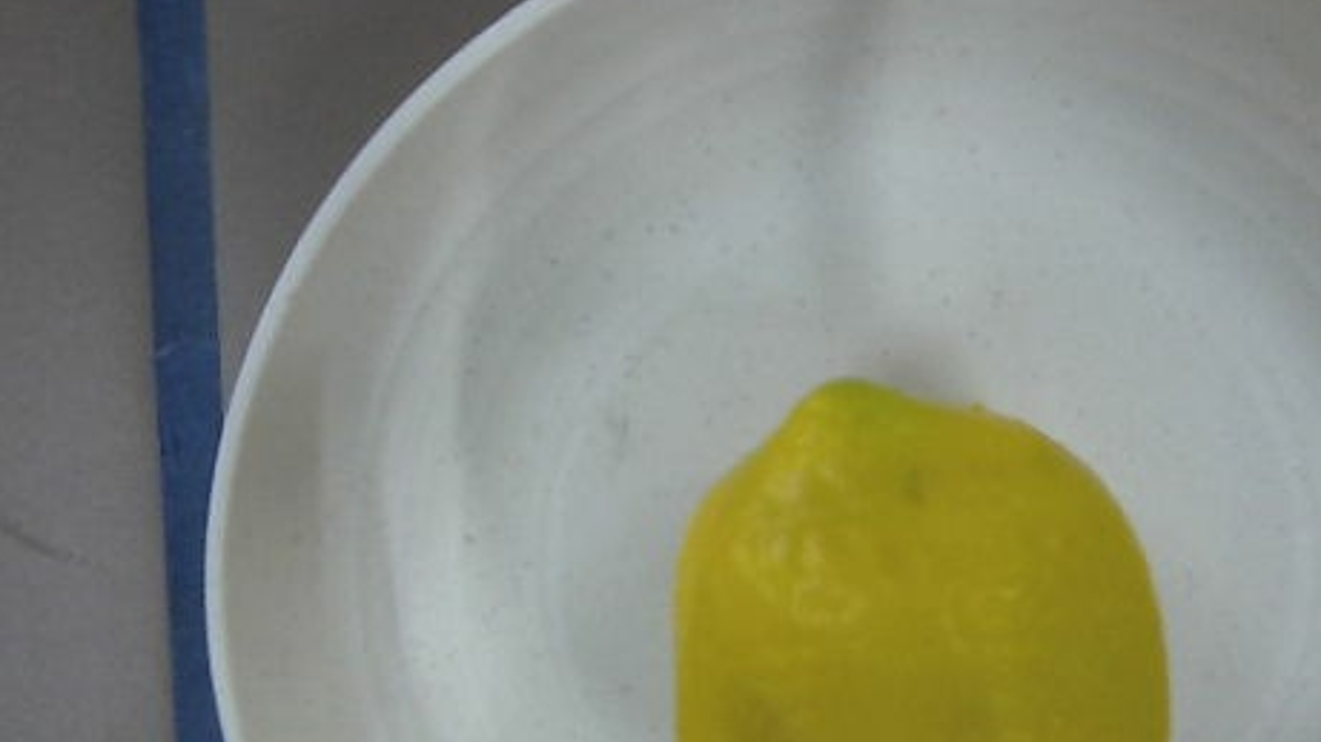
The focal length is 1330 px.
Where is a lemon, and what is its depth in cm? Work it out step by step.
Location: (924, 677)
Edge pixels: (677, 700), (1164, 700)
Size in the image = 1164 - 677 = 487 px
Real size ≈ 5.6 cm
Depth = focal length · real size / size in the image = 1330 · 5.6 / 487 = 15.3 cm
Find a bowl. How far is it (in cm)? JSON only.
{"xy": [1064, 159], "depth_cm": 19.0}
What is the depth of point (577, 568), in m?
0.203
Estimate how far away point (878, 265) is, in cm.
19.4
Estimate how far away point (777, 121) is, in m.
0.189
